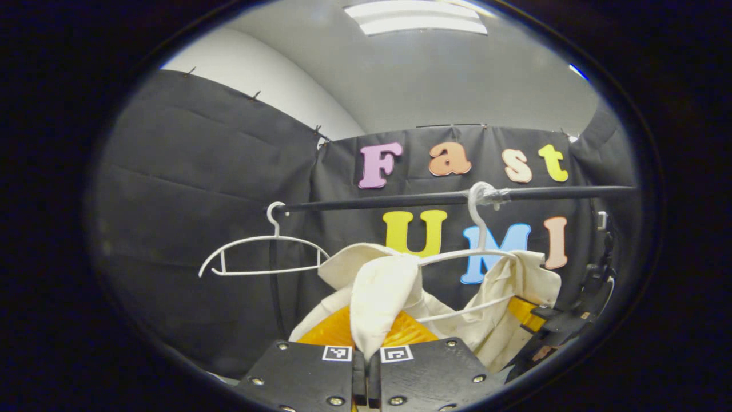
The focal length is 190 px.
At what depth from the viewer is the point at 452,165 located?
2.608 feet

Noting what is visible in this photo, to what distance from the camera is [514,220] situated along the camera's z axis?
0.600m

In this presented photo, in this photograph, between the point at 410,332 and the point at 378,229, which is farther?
the point at 378,229

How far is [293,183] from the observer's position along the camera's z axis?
1026mm

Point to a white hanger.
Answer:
(481,250)

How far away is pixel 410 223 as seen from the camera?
0.762 m

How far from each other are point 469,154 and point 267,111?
1175mm

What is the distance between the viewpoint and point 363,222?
33.81 inches

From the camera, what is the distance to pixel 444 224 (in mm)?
706

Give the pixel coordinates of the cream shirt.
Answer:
[380, 291]

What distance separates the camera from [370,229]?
835mm

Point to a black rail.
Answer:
(400, 201)

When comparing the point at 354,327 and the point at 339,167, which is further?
the point at 339,167

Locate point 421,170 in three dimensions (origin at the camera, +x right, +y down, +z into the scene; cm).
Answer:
(27.7, -21.9, 85.0)

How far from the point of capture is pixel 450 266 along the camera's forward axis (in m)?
0.620

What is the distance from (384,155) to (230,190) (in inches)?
31.77

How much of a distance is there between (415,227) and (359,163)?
506 mm

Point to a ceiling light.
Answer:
(418, 10)

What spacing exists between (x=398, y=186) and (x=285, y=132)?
803mm

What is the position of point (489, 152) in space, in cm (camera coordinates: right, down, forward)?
(63.6, -33.0, 73.6)
